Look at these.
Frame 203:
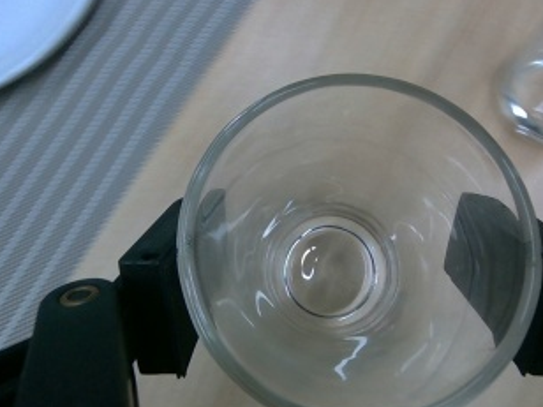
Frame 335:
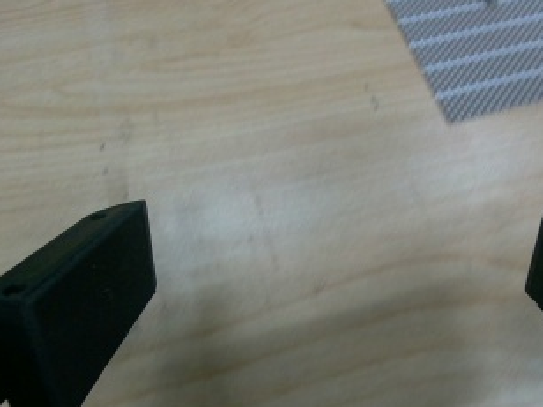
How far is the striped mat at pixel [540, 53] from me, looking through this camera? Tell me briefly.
5.5 inches from the camera.
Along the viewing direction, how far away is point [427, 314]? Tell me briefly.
About 4.4 inches.
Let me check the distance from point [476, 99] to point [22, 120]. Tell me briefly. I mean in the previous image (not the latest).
Just about 10.3 inches.
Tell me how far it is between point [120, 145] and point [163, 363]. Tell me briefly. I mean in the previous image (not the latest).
Around 6.7 inches.
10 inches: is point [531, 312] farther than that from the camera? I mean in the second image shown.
nope
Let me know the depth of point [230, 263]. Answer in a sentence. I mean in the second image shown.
Point [230, 263] sits about 4.8 inches away.
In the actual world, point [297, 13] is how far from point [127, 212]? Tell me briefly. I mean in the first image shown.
6.0 inches
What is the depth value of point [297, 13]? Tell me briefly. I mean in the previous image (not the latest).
9.0 inches, roughly.
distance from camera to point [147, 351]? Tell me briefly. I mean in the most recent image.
Close to 4.5 inches.
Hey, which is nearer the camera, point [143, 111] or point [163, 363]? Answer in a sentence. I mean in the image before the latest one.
Point [163, 363] is the nearer one.
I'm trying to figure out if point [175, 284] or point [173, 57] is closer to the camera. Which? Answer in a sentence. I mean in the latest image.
Point [175, 284] is the nearer one.
